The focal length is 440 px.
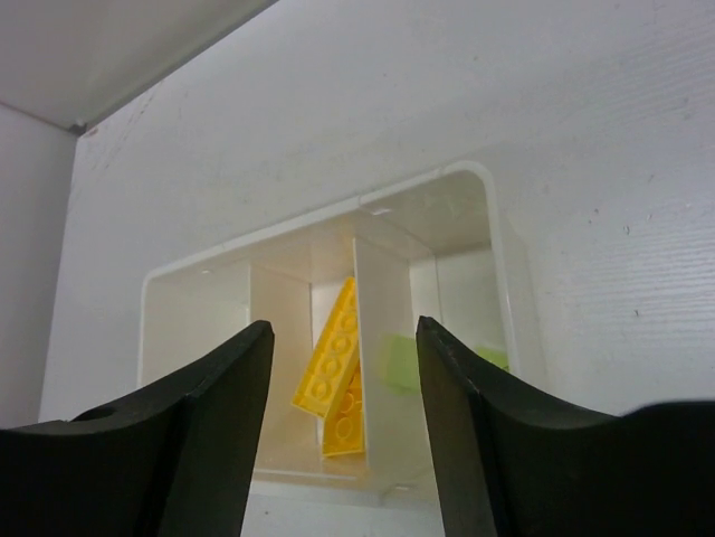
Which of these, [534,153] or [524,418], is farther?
[534,153]

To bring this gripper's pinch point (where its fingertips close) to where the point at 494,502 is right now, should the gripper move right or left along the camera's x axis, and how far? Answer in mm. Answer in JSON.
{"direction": "right", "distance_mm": 26}

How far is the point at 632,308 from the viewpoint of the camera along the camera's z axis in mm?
225

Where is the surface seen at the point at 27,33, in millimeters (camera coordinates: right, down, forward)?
(-395, -283, 520)

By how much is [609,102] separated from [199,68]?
1.485 ft

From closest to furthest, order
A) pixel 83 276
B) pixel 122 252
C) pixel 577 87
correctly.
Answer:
pixel 577 87
pixel 122 252
pixel 83 276

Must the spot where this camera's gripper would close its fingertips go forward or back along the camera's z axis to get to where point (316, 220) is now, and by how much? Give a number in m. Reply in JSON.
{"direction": "forward", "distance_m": 0.087}

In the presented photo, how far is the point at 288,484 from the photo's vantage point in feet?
0.704

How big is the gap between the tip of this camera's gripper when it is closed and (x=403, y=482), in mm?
97

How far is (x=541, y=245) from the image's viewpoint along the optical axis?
10.11 inches

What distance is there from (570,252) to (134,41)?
558 millimetres

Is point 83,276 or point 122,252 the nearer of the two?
point 122,252

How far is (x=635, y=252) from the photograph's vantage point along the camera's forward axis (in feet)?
0.750

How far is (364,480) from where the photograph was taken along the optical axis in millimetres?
208

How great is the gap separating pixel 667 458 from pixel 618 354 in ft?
0.728

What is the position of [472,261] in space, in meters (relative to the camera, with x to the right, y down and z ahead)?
(0.070, -0.007, 0.277)

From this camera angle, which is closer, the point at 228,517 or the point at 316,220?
the point at 228,517

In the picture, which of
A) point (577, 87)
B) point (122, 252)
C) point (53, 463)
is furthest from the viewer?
point (122, 252)

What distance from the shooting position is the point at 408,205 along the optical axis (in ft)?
0.726

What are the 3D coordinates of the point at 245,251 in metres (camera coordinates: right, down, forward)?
(-0.071, -0.013, 0.276)

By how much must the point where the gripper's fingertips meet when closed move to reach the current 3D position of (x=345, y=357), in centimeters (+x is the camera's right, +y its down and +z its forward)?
(-0.4, 3.7, 13.9)

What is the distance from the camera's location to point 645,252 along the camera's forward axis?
0.226 metres

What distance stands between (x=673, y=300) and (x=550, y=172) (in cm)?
9.6

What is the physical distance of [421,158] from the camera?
31.6cm

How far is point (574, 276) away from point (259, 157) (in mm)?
302

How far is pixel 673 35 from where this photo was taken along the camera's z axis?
23.6 centimetres

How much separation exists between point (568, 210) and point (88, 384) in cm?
56.7
